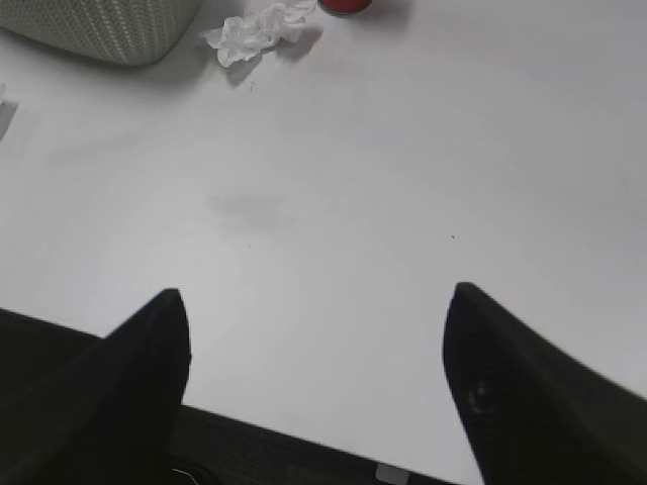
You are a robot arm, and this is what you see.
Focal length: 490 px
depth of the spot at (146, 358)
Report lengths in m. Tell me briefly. The distance from the camera to the spot at (146, 358) is 0.093 meters.
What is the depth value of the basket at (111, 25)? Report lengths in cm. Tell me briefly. The camera is separated from the basket at (111, 25) by 34.6 centimeters.
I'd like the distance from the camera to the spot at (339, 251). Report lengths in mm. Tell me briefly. The camera sees the spot at (339, 251) at a depth of 345 millimeters.
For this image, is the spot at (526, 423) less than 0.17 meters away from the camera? Yes.
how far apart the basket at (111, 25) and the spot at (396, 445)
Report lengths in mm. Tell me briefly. Straight-line distance, the basket at (111, 25) to the spot at (396, 445): 332 millimeters.
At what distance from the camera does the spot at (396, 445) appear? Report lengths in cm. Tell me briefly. Measured from the camera, the spot at (396, 445) is 29.2 centimeters away.
